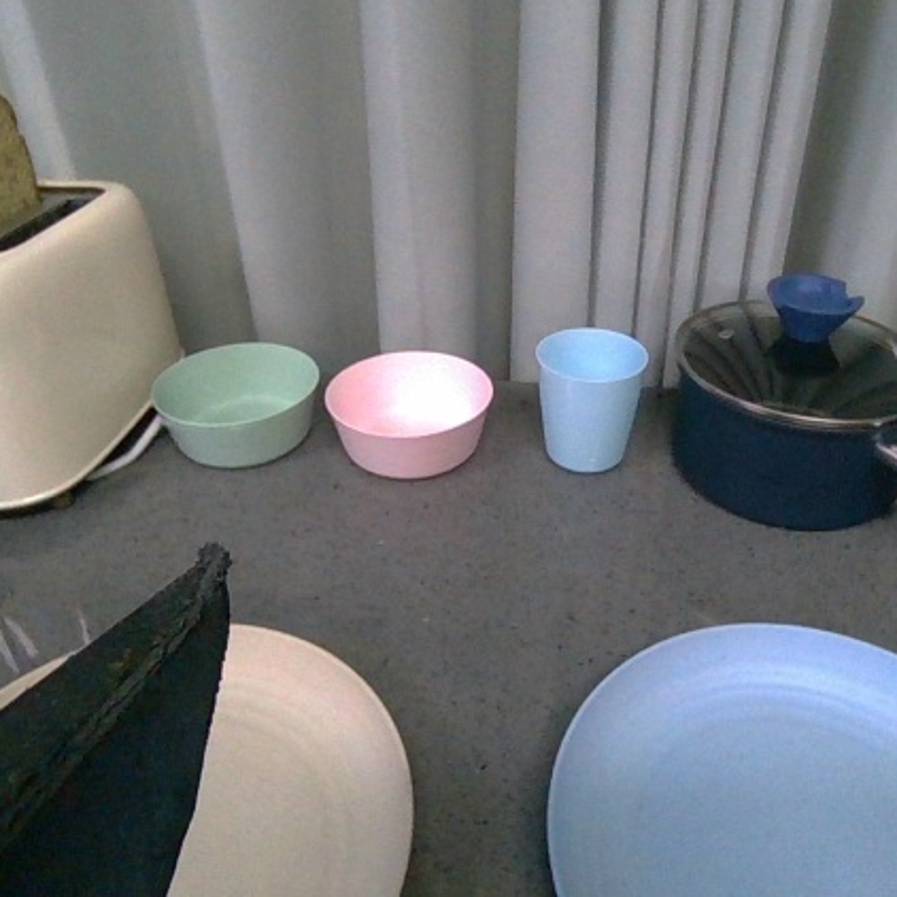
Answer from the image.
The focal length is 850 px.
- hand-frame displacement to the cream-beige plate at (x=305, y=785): Left by 0.09 m / down by 0.26 m / forward by 0.16 m.
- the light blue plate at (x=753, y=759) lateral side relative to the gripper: Right.
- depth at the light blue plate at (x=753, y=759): 0.39 m.
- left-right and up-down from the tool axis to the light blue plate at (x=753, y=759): Right by 0.11 m / down by 0.27 m.
